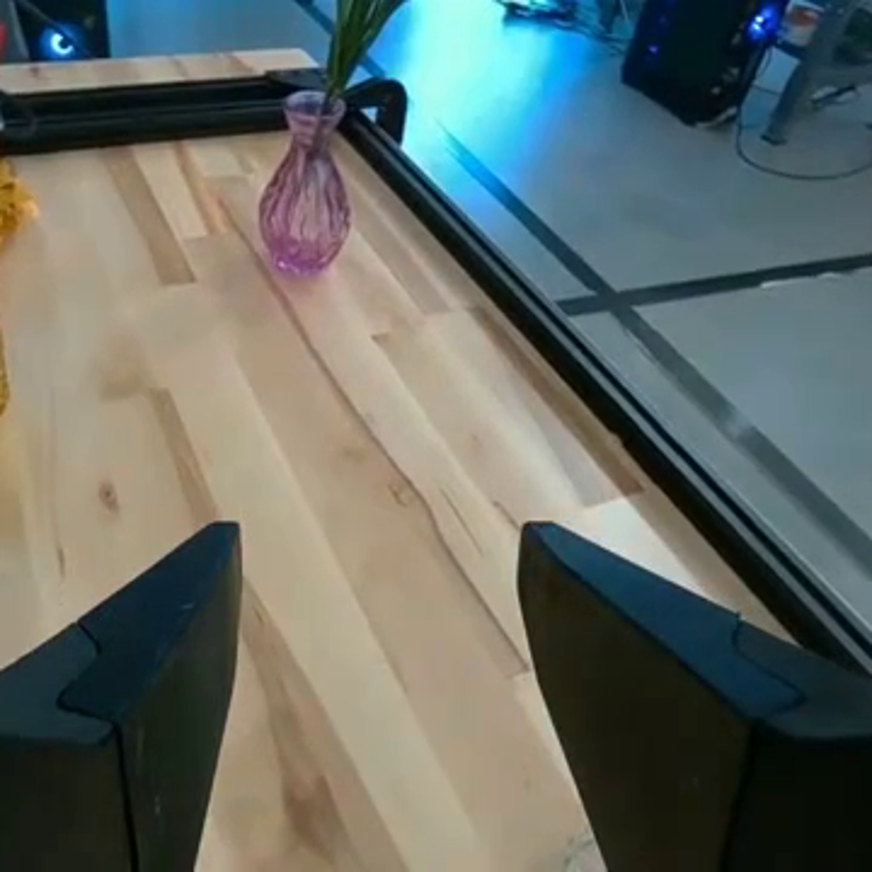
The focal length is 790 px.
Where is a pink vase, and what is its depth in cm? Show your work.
Position in the image: (306, 209)
Edges: (305, 93), (305, 274)
Size in the image = 274 - 93 = 181 px
Real size ≈ 11.3 cm
Depth = focal length * real size / size in the image = 790 * 11.3 / 181 = 49.3 cm
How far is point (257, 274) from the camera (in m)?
0.53
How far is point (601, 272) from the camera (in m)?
2.16
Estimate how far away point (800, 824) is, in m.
0.06
